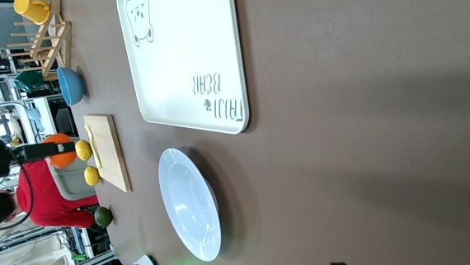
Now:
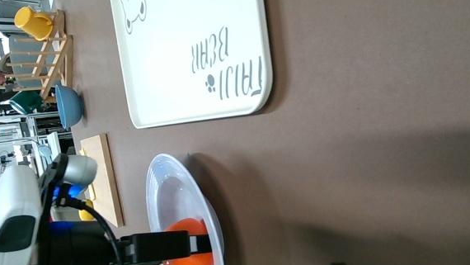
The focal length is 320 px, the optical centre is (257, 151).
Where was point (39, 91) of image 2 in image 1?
[40, 70]
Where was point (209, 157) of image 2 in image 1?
[207, 152]
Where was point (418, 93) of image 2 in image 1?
[321, 143]
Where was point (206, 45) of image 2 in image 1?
[204, 79]
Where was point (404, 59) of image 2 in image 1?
[315, 124]
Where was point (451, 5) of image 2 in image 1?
[333, 106]
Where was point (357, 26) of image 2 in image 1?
[294, 100]
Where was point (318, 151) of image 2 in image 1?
[276, 161]
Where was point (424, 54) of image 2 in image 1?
[323, 125]
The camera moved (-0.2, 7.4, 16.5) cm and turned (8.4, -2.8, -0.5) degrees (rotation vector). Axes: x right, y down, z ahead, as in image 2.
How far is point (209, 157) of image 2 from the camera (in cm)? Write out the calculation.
Match in image 1: (207, 152)
Lens distortion: small
Corrected for the turn = (207, 152) rotated by (-8.4, 2.8, 0.5) degrees = (222, 199)
Shift in y = 199 - 157 = 42 px
Pixels from centre = 199 - 151 = 48 px
Depth = (focal length * move down - pixels from centre * move ahead) / shift = (320 * 7.4 - 48 * 16.5) / 42 = (2368 - 792) / 42 = 1576 / 42 = 37.5 cm
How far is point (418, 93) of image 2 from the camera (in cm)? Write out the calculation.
Match in image 1: (321, 143)
Lens distortion: small
Corrected for the turn = (321, 143) rotated by (-8.4, 2.8, 0.5) degrees = (338, 191)
Shift in y = 191 - 93 = 98 px
Pixels from centre = 191 - 151 = 40 px
Depth = (focal length * move down - pixels from centre * move ahead) / shift = (320 * 7.4 - 40 * 16.5) / 98 = (2368 - 660) / 98 = 1708 / 98 = 17.4 cm
